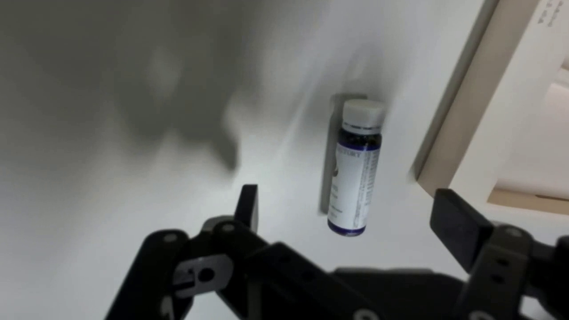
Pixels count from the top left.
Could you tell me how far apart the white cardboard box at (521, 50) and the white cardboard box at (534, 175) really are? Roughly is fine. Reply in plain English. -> 13 cm
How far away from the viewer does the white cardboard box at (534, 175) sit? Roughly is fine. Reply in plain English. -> Estimated at 26 cm.
